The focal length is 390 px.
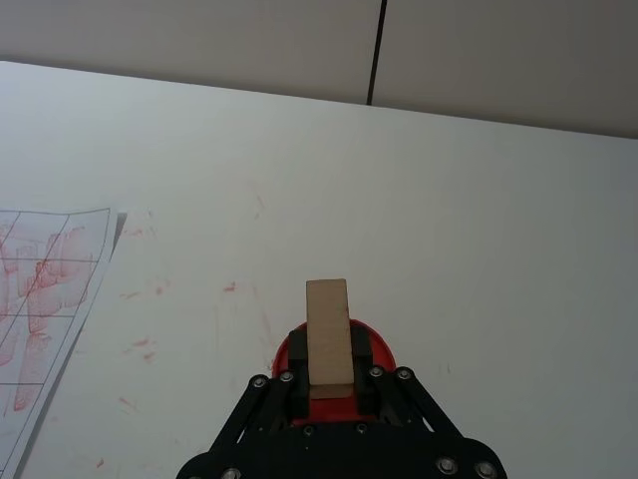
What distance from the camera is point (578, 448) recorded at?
0.203 m

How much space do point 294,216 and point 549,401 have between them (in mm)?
198

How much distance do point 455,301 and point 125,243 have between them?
0.740 feet

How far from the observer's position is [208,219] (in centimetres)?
28.4

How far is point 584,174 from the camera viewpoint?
0.340 meters

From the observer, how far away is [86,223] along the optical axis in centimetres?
27.4

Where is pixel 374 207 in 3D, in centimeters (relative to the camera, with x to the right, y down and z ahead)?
(4.1, -2.5, 30.2)

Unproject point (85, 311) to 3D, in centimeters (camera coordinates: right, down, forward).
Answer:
(-14.1, 4.3, 23.3)

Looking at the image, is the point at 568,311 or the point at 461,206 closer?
the point at 568,311

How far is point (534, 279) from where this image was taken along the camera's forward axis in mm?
271

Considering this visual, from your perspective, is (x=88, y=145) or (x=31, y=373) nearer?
(x=31, y=373)

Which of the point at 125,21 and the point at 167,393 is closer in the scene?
the point at 167,393

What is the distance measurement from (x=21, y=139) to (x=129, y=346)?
21.9 cm

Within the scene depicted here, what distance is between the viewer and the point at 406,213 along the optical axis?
0.299 meters

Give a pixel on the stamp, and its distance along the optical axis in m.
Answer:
(328,334), 0.159 m

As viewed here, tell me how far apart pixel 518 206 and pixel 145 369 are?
0.290m

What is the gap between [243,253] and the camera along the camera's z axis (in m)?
0.269

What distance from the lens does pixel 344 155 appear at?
33.3 cm
